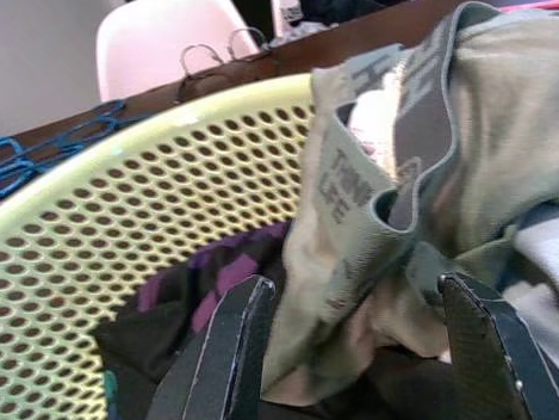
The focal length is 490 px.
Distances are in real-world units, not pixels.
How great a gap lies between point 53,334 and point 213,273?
0.111 meters

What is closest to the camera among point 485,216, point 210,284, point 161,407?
point 161,407

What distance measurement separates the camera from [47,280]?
0.299 metres

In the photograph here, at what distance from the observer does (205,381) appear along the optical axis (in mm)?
73

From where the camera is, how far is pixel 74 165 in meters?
0.307

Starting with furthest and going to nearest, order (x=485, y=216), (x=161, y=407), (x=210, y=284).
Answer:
(x=210, y=284), (x=485, y=216), (x=161, y=407)

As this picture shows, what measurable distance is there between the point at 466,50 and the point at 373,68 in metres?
0.083

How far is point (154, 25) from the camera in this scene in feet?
2.878

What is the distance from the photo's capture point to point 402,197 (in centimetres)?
13.8

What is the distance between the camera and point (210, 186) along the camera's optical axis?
1.100ft

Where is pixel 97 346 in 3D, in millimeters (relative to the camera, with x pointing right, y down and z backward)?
(-116, 88, -316)

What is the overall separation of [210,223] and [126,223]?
0.055m

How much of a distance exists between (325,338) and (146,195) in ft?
0.640

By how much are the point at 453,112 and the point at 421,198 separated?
0.118ft

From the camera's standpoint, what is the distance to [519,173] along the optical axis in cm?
13.0

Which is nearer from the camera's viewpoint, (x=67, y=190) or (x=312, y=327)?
(x=312, y=327)

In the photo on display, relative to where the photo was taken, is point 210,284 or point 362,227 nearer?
point 362,227

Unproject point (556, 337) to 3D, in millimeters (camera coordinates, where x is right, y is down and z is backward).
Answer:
(69, 32, -113)

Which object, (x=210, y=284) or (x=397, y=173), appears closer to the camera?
(x=397, y=173)

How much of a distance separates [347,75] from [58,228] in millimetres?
195

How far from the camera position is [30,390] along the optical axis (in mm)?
285

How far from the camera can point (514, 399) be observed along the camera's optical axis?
68 mm

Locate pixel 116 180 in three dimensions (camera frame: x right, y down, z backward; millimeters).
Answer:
(-102, -18, -316)
